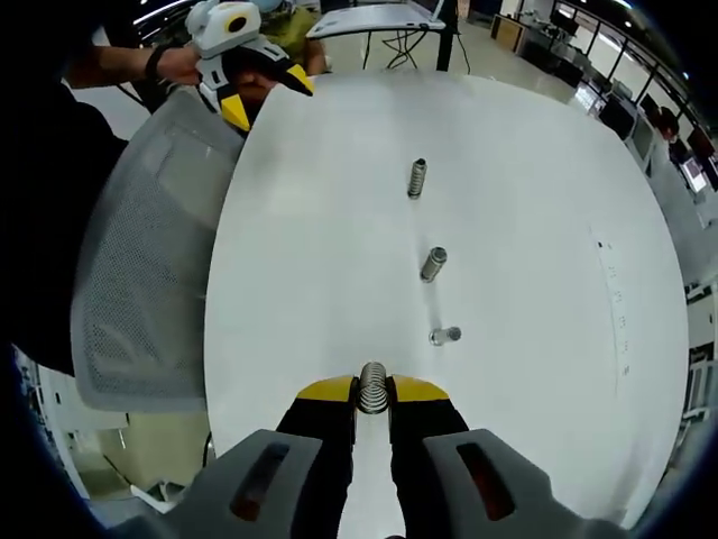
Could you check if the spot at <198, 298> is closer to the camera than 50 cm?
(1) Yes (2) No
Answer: (1)
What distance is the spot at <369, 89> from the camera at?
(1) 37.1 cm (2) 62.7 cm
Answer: (1)
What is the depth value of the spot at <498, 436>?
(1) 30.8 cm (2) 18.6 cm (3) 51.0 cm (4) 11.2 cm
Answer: (2)
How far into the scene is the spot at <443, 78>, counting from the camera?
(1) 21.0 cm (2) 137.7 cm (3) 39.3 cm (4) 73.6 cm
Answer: (3)
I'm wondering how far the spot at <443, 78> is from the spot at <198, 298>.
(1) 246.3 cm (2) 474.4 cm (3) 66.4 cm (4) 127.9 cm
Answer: (3)
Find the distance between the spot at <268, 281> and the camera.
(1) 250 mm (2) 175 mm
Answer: (1)
